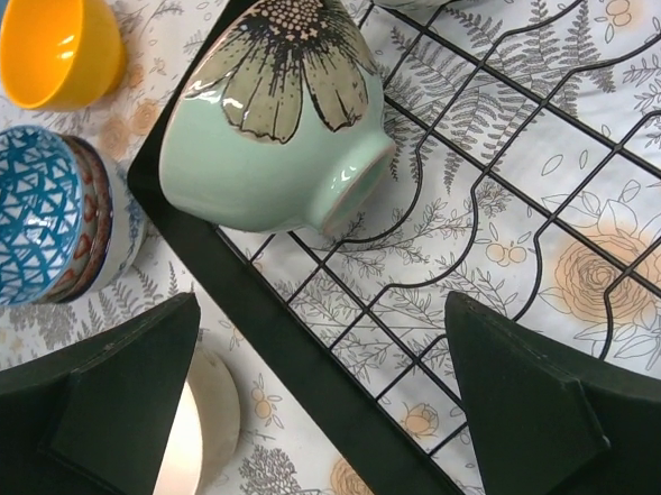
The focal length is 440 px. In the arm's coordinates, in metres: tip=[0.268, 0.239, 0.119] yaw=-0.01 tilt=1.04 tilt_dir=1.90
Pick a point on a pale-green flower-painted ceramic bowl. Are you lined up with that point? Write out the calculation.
Pale-green flower-painted ceramic bowl: pixel (275, 144)
Going straight down, the gripper lands at: (418, 294)
Offset right in the image ≈ -0.018 m
Offset up in the image ≈ 0.057 m
Image right, in the arm's axes = (cos(yaw), sin(yaw)) = (cos(-0.01), sin(-0.01)) = (1.000, -0.010)
Image up, in the arm's axes = (-sin(yaw), cos(yaw)) = (0.010, 1.000)
Move = offset right × image right + offset up × image up = -0.018 × (1.000, -0.010) + 0.057 × (0.010, 1.000) = (-0.017, 0.057) m
Target = tip + move = (0.268, 0.239) + (-0.017, 0.057) = (0.251, 0.296) m
Distance to move = √((-0.017)² + 0.057²) = 0.059 m
Lined up (within 0.02 m)? 0.059 ≥ 0.02, so no
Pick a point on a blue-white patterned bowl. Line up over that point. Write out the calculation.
Blue-white patterned bowl: pixel (24, 180)
Going straight down, the gripper lands at: (418, 294)
Offset right in the image ≈ -0.272 m
Offset up in the image ≈ 0.080 m
Image right, in the arm's axes = (cos(yaw), sin(yaw)) = (cos(-0.01), sin(-0.01)) = (1.000, -0.010)
Image up, in the arm's axes = (-sin(yaw), cos(yaw)) = (0.010, 1.000)
Move = offset right × image right + offset up × image up = -0.272 × (1.000, -0.010) + 0.080 × (0.010, 1.000) = (-0.271, 0.083) m
Target = tip + move = (0.268, 0.239) + (-0.271, 0.083) = (-0.003, 0.322) m
Distance to move = √((-0.271)² + 0.083²) = 0.283 m
Lined up to begin with (within 0.02 m)? 0.283 ≥ 0.02, so no
